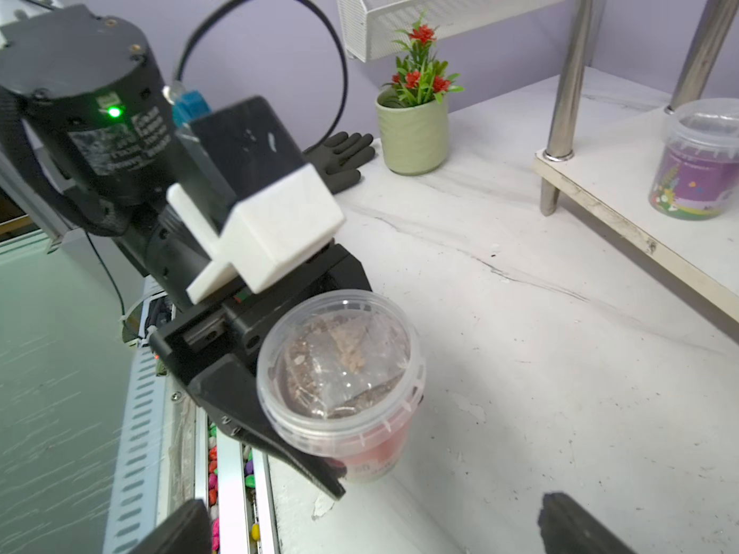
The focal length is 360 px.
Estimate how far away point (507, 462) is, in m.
0.26
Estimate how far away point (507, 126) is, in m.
0.59
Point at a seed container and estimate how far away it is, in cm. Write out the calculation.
Position in the image: (342, 375)
Edges: (309, 453), (376, 294)
Size in the image = √((376 - 309)² + (453 - 294)²) = 173 px
Physical size ≈ 6.7 cm
Depth = focal length × physical size / size in the image = 360 × 6.7 / 173 = 13.9 cm
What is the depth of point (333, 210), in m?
0.11
